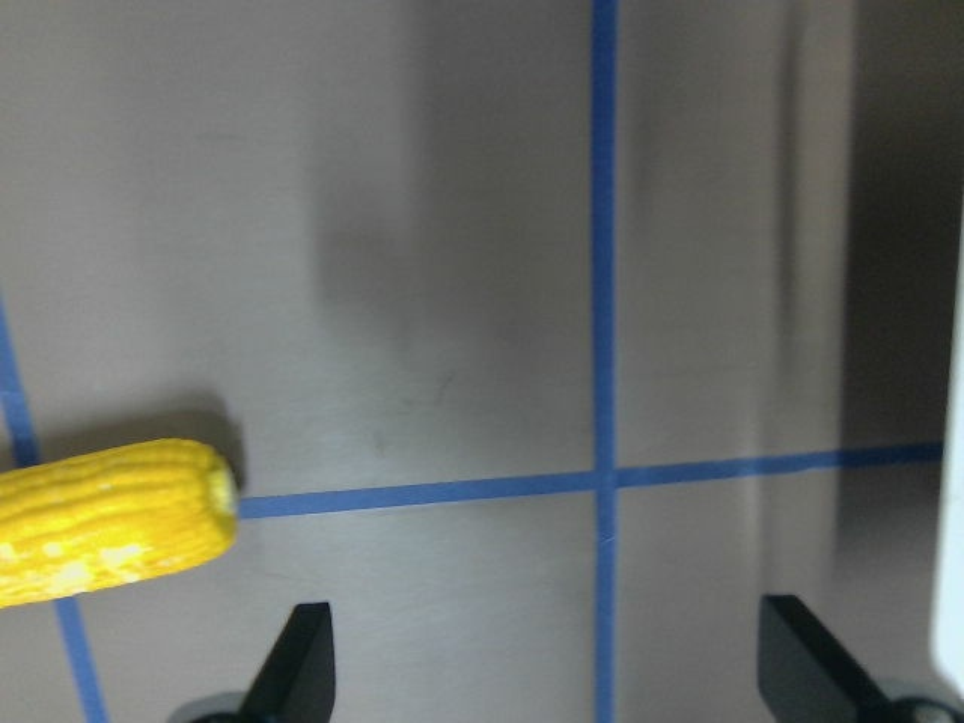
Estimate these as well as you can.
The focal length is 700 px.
How far is the fingertip position from the corn?
A: 12 cm
B: 17 cm
B: 17 cm
